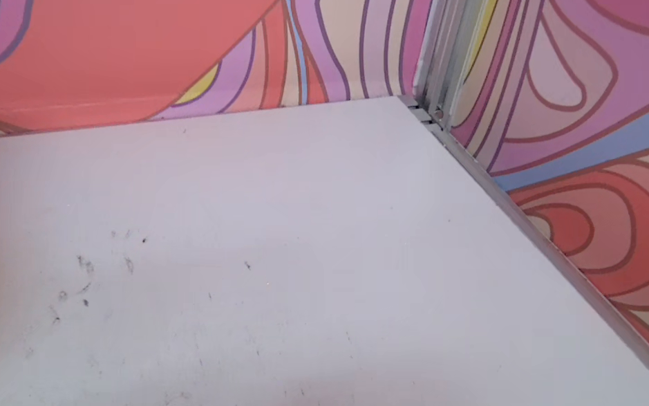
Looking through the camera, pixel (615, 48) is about 329 millimeters away.
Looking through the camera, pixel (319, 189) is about 365 millimeters away.
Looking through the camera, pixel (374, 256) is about 316 millimeters away.
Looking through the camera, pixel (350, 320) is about 272 millimeters away.
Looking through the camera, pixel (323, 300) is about 282 millimeters away.
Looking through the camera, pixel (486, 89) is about 451 millimeters away.
